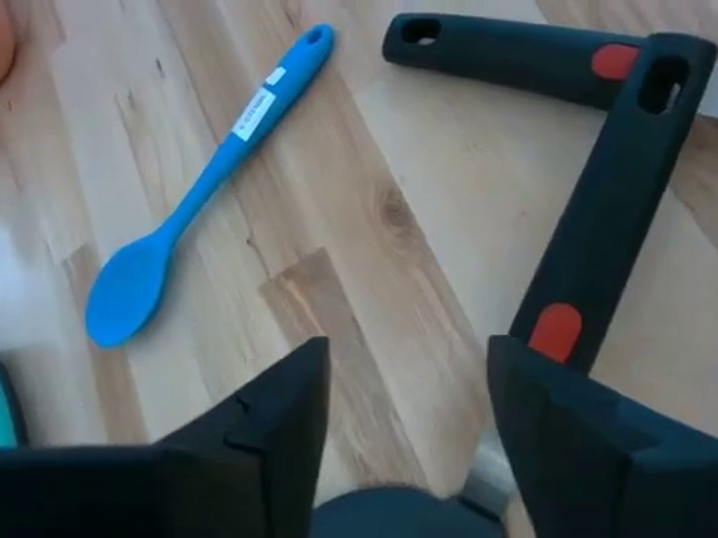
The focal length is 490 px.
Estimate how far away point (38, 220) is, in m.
0.310
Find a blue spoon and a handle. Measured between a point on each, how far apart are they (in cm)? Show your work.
Blue spoon: at (129, 284), depth ≈ 25.2 cm
Handle: at (295, 72), depth ≈ 23.2 cm
Difference across the image ≈ 13.6 cm
Depth difference = 25.2 - 23.2 = 2.0 cm
Total distance = √(difference across the image² + depth difference²) = √(13.6² + 2.0²) = 13.7 cm
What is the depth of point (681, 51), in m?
0.143
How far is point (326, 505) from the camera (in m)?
0.199
